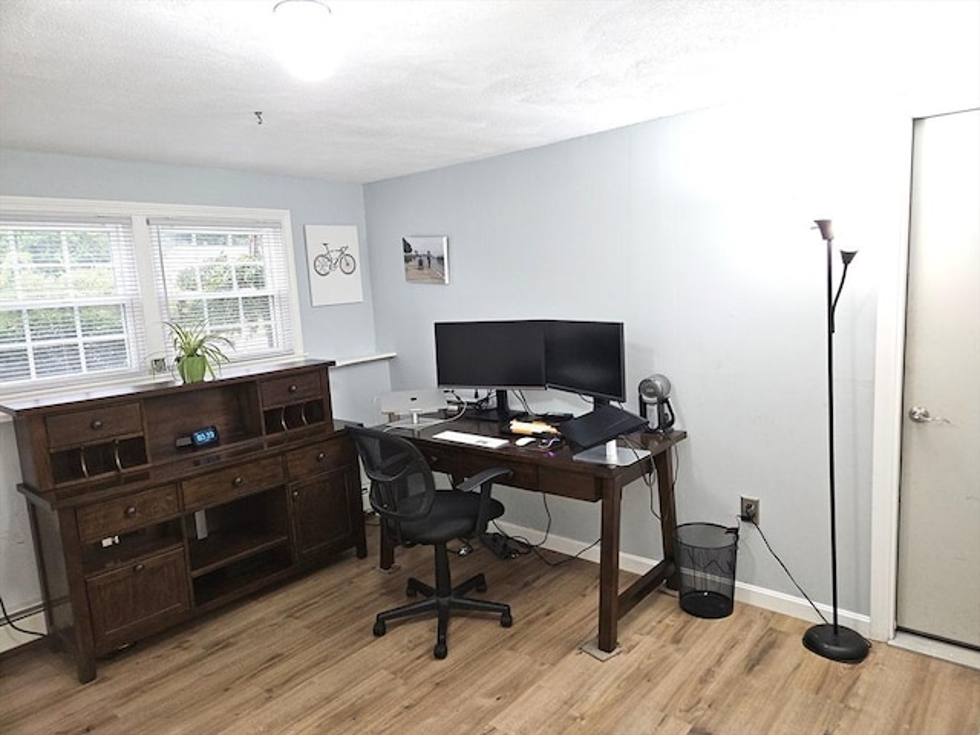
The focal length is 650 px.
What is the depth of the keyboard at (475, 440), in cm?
307.8
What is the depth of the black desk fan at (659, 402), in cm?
301.2
